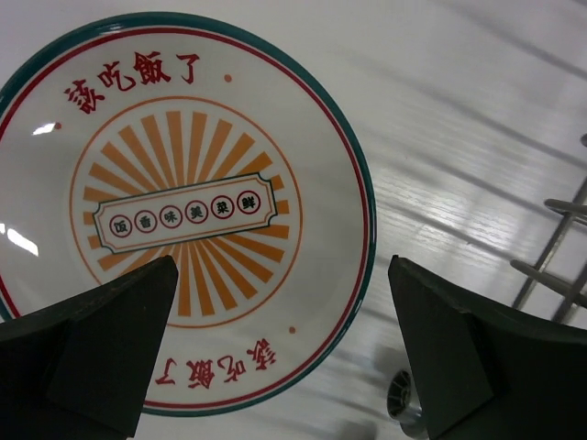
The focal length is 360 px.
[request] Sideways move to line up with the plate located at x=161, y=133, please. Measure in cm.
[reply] left: 6.1 centimeters
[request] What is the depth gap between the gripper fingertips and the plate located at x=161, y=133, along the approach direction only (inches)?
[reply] about 2.8 inches
